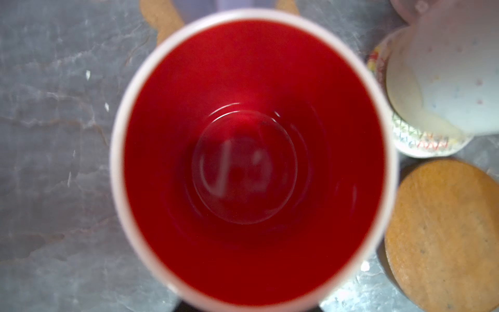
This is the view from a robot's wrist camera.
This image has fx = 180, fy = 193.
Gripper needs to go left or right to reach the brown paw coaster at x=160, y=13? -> left
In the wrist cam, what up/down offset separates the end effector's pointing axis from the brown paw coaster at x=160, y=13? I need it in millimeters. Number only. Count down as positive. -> -119
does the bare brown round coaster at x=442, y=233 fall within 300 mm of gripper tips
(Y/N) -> Y
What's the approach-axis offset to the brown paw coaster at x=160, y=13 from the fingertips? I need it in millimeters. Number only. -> 113
